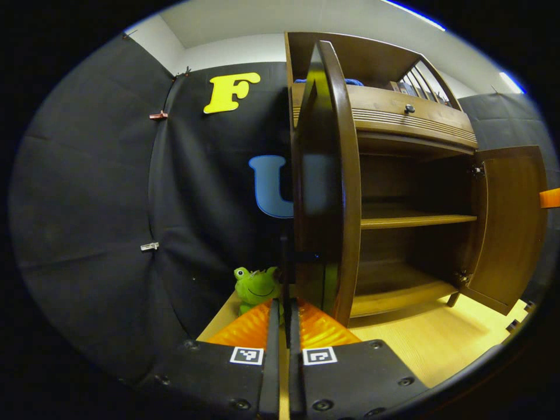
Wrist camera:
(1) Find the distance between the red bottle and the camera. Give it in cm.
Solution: Not in frame.
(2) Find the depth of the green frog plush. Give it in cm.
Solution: 51 cm.
